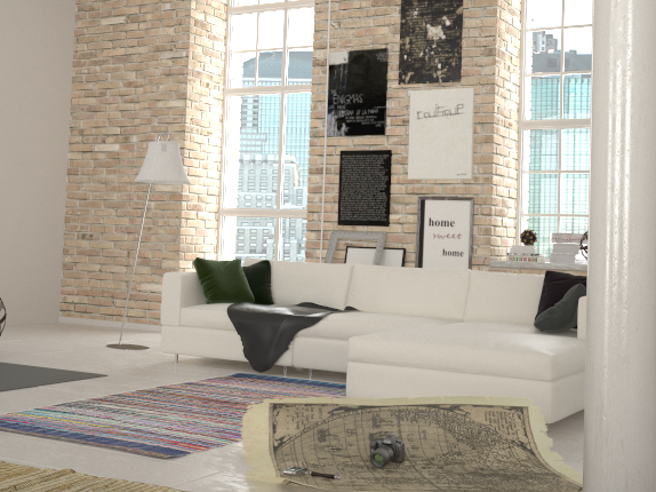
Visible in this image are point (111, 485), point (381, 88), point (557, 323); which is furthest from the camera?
point (381, 88)

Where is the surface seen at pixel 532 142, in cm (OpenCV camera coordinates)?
(183, -93, 917)

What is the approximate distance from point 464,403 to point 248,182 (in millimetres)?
6186

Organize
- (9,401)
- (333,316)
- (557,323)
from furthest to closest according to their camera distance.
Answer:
(333,316), (557,323), (9,401)

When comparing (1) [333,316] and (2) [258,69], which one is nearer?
(1) [333,316]

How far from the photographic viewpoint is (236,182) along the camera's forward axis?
10669mm

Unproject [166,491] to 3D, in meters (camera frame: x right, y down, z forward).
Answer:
(-0.58, 0.88, 3.71)

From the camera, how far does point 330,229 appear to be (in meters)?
9.33

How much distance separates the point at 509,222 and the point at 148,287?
3.71 m

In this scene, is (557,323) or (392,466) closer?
(392,466)

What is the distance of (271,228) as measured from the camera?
1045 cm

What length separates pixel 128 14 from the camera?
10528 mm

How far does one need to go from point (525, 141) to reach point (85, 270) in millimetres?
4755

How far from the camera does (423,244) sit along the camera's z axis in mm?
8892

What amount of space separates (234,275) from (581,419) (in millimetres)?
2987

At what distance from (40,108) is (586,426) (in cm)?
824

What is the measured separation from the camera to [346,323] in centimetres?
689

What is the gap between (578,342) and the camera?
5.80 m

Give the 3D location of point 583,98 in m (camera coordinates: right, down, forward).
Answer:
(2.24, -1.29, 8.96)

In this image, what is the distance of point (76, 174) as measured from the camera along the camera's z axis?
35.5ft

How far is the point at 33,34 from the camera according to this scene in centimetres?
1034

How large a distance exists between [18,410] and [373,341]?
6.25ft

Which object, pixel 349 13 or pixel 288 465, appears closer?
pixel 288 465
